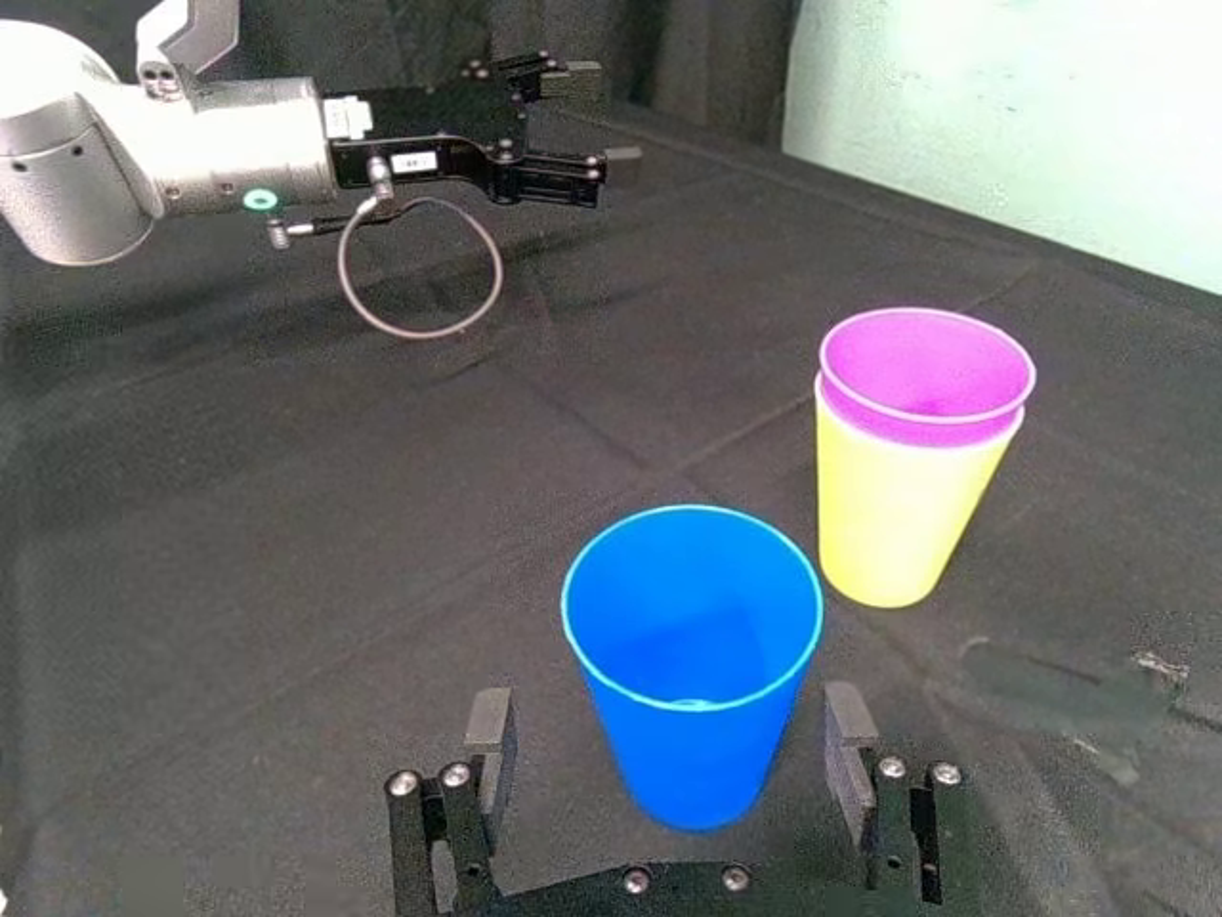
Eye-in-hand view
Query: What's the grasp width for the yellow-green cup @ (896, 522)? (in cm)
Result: 6 centimetres.
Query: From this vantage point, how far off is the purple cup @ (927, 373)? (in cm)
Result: 26 centimetres.
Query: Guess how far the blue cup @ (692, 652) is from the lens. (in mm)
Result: 240 millimetres.
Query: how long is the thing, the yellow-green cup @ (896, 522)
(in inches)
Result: 4 inches.
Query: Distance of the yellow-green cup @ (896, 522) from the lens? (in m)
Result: 0.24 metres.
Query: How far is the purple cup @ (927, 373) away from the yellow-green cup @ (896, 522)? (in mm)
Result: 58 millimetres.
